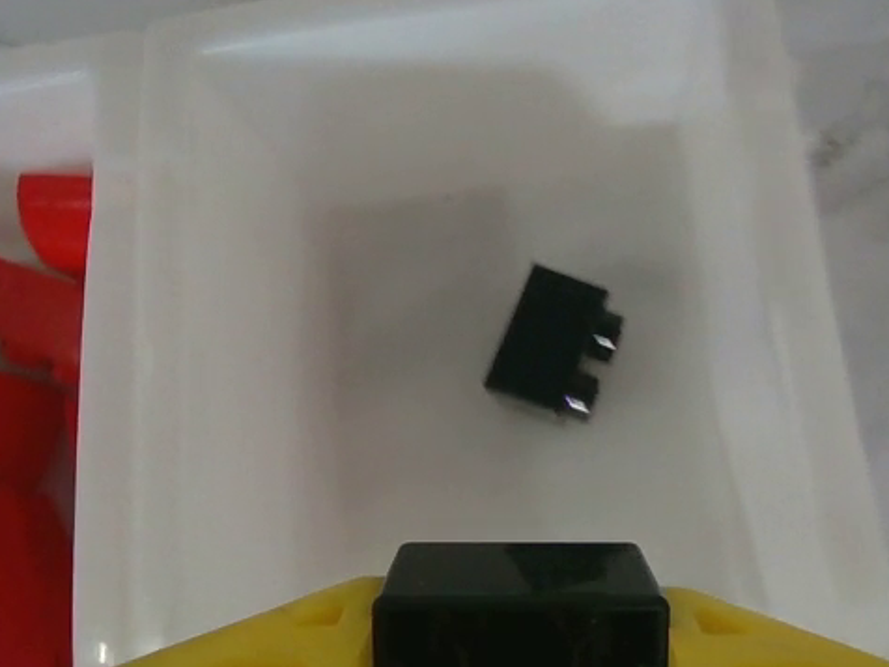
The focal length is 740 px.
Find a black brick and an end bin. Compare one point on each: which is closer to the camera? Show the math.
Black brick: pixel (522, 617), depth ≈ 7.5 cm
End bin: pixel (798, 260), depth ≈ 12.2 cm
Depths: 7.5 < 12.2
Answer: black brick
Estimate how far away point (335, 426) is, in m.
0.200
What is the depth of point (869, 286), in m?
0.196
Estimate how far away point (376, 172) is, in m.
0.195
